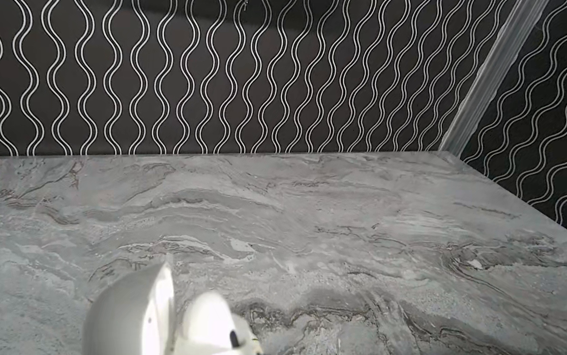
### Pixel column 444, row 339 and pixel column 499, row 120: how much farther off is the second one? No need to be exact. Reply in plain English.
Close to 479 millimetres.

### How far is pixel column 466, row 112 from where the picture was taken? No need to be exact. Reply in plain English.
Pixel column 466, row 112 sits about 942 millimetres away.

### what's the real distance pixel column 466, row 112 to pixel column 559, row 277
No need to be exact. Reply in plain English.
448 millimetres or so.

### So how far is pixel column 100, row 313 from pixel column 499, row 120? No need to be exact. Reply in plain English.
Straight line: 1002 millimetres.

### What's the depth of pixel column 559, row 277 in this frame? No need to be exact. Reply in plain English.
Its depth is about 602 millimetres.

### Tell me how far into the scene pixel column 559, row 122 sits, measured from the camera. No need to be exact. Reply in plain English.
It's roughly 807 millimetres from the lens.

